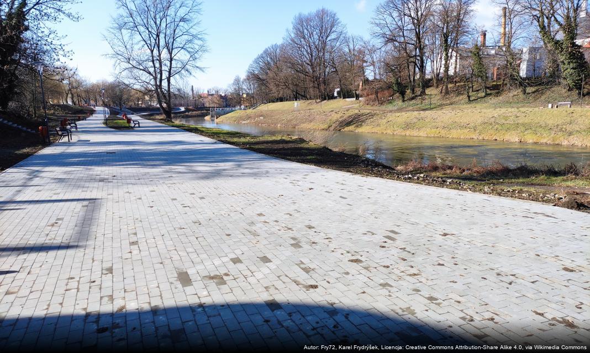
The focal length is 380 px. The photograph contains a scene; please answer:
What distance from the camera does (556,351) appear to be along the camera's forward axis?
2912 millimetres

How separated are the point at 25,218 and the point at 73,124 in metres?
31.7

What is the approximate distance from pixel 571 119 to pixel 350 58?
4479 cm

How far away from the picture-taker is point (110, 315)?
3.38 metres

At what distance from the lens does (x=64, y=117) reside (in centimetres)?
4856

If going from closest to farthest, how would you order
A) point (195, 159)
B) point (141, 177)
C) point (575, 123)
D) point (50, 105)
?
1. point (141, 177)
2. point (195, 159)
3. point (575, 123)
4. point (50, 105)

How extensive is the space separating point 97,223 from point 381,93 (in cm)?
4757

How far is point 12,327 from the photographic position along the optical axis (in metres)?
3.20

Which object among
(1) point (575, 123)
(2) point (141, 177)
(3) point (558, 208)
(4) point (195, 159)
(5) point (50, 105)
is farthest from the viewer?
(5) point (50, 105)

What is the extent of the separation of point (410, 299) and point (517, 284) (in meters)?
1.23

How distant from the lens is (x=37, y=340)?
302 centimetres

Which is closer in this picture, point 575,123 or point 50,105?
point 575,123

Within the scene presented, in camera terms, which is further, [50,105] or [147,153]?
[50,105]

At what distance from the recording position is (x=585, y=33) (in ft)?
109

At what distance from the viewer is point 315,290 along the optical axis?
12.6 feet

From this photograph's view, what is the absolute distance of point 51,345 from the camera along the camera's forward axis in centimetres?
297

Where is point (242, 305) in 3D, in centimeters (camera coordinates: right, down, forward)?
(-49, 121, 355)

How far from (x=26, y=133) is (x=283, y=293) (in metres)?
25.7

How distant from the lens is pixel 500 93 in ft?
123

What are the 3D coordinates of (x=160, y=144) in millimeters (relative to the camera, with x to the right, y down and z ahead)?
(-6711, -1585, 18953)

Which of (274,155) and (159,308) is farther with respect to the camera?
(274,155)

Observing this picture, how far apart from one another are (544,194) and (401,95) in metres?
41.1

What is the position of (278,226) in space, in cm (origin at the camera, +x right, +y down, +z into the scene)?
(-26, 79, 595)
